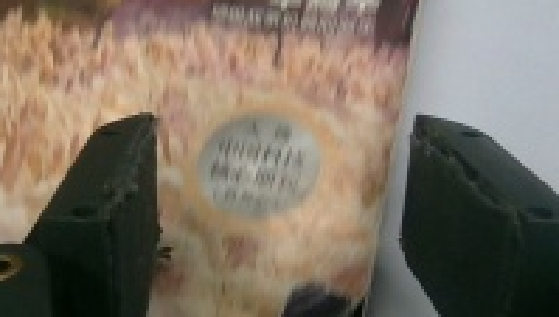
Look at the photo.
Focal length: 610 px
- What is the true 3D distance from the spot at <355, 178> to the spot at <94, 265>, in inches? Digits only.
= 1.7
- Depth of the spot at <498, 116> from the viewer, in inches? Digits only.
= 5.2
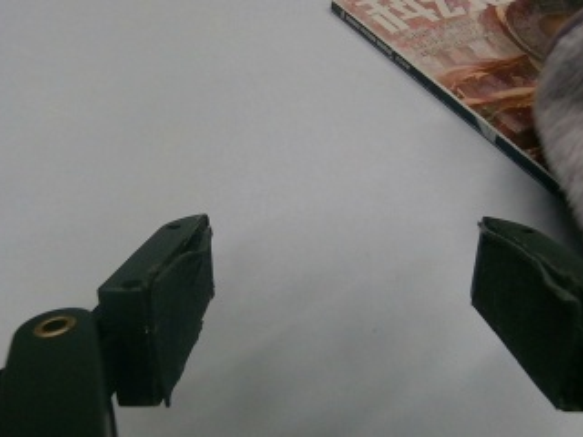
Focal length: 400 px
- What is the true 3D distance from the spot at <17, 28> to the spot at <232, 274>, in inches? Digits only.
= 8.2
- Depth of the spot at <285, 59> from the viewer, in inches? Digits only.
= 8.8
